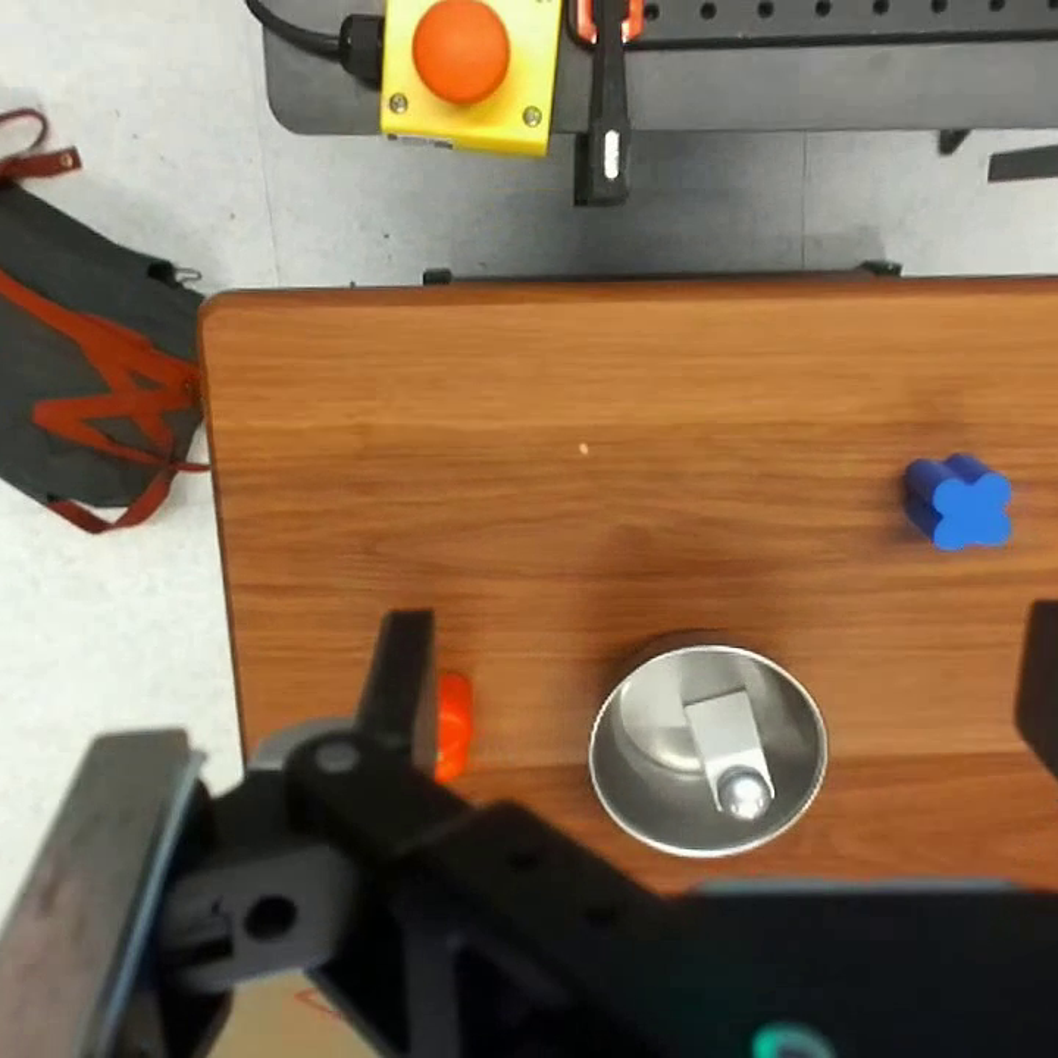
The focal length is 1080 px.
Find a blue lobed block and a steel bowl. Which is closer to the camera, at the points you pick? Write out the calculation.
Blue lobed block: pixel (967, 504), depth ≈ 50.8 cm
Steel bowl: pixel (641, 778), depth ≈ 59.6 cm
Depths: 50.8 < 59.6
Closer to the camera: blue lobed block
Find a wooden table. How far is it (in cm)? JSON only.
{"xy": [628, 516], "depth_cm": 55.8}
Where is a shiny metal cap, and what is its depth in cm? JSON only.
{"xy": [731, 741], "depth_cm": 55.3}
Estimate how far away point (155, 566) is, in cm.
136.9
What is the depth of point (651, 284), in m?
0.532
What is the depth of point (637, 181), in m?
1.218
